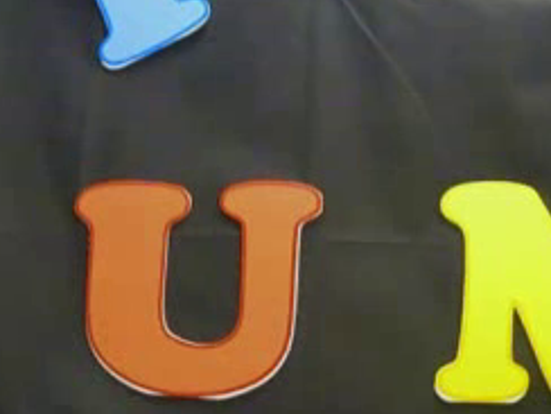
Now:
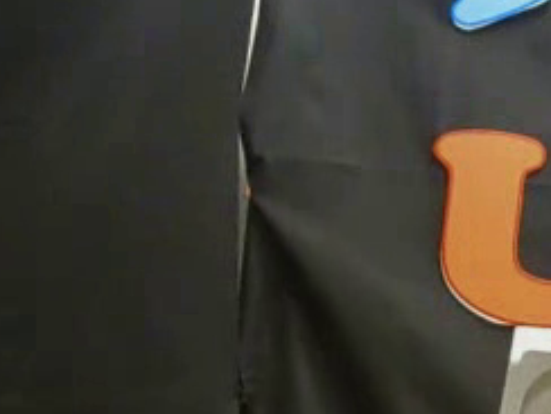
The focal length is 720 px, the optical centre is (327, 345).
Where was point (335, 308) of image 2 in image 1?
out of view
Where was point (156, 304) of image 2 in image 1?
out of view
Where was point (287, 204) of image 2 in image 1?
out of view
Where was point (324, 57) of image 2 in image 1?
out of view
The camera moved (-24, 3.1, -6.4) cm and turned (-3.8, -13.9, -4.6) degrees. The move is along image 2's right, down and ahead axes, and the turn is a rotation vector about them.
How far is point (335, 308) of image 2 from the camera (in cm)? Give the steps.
Same point in image 1: out of view, so can't triangulate
Depth ≈ 104.0 cm
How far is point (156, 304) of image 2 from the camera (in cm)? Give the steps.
Same point in image 1: out of view, so can't triangulate
Depth ≈ 93.1 cm
